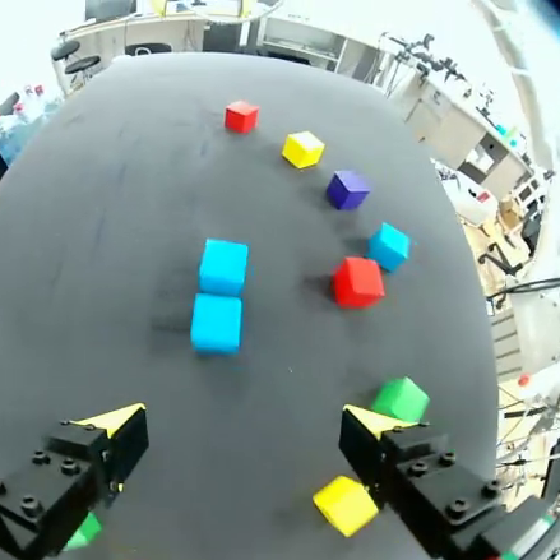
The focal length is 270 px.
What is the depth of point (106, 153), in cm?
25.3
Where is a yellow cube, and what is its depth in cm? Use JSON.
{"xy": [346, 503], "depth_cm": 13.7}
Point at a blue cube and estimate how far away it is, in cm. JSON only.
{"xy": [218, 313], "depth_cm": 17.2}
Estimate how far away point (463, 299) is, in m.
0.243
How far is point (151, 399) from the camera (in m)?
0.176
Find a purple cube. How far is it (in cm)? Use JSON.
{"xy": [348, 190], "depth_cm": 22.8}
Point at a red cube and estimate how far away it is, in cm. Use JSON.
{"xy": [356, 280], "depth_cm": 19.3}
